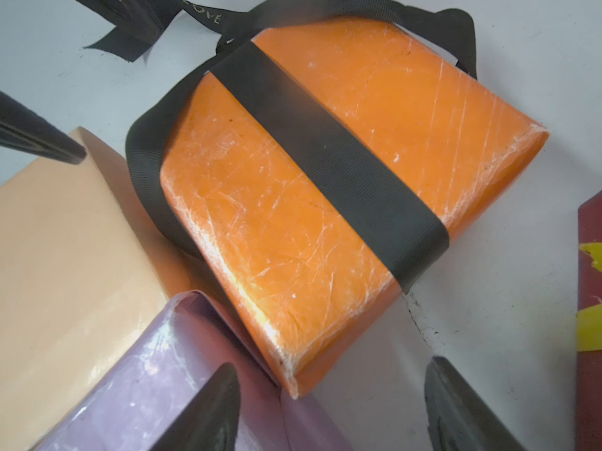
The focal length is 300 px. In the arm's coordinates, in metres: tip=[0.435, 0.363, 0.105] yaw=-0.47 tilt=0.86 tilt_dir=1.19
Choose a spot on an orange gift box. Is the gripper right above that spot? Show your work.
Orange gift box: at (310, 287)
Where the gripper would land: (308, 371)
Offset right in the picture ≈ 0.002 m
Offset up in the picture ≈ 0.026 m
Picture right, in the arm's axes = (cos(yaw), sin(yaw)) = (cos(-0.47), sin(-0.47)) = (0.892, -0.453)
Picture up, in the arm's axes = (-sin(yaw), cos(yaw)) = (0.453, 0.892)
Move = offset right × picture right + offset up × picture up = 0.002 × (0.892, -0.453) + 0.026 × (0.453, 0.892) = (0.014, 0.022) m
Target = tip + move = (0.435, 0.363) + (0.014, 0.022) = (0.449, 0.385) m
Length of the move = √(0.014² + 0.022²) = 0.026 m
Lined up (within 0.02 m)? 0.026 ≥ 0.02, so no
